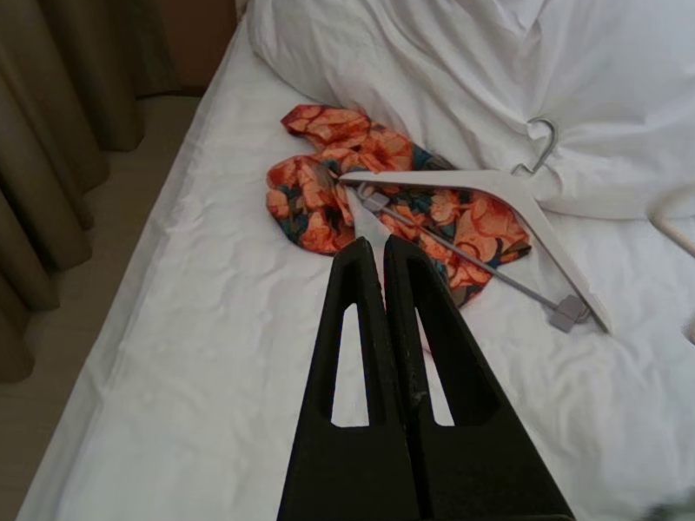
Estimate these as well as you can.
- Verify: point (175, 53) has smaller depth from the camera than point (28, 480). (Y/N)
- N
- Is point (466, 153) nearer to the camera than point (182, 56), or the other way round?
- point (466, 153)
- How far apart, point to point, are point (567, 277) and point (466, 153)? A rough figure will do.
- 0.24 m
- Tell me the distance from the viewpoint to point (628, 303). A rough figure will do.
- 0.79 m
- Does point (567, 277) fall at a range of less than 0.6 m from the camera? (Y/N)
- N
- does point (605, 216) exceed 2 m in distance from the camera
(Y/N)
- N
